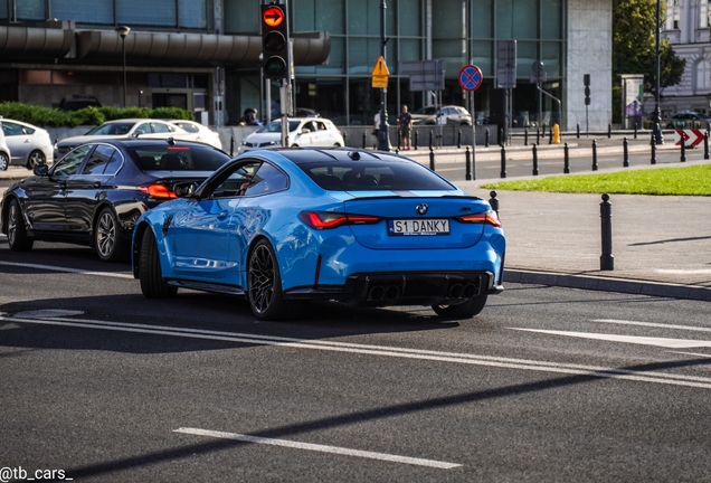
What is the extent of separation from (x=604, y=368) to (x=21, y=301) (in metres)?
6.06

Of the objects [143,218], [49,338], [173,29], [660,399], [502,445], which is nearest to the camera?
[502,445]

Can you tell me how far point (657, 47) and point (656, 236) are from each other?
4776 cm

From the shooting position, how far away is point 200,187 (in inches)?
489

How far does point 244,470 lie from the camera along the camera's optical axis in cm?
602

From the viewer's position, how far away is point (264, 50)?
779 inches

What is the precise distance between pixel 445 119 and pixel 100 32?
17695 millimetres

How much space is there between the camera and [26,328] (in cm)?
1086

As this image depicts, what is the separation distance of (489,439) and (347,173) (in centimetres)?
488

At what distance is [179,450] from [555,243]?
481 inches

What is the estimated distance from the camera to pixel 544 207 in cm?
2489

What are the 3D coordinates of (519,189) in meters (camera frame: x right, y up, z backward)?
(3.57, 1.13, -30.62)

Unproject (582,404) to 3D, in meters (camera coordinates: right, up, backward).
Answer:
(1.21, -0.87, -7.49)

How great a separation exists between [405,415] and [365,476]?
1356 millimetres

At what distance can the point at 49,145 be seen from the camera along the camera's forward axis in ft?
136

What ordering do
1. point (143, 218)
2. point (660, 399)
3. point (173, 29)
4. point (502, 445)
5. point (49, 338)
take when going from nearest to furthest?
point (502, 445)
point (660, 399)
point (49, 338)
point (143, 218)
point (173, 29)

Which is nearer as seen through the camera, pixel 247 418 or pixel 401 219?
pixel 247 418

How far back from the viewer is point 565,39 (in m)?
78.3

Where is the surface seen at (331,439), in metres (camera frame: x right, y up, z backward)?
(-0.11, -0.93, -6.61)

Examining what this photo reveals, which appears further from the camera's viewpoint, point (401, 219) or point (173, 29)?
point (173, 29)

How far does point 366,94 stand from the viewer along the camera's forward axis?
6888 cm

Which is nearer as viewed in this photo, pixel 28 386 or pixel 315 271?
pixel 28 386

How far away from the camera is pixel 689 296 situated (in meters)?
13.1
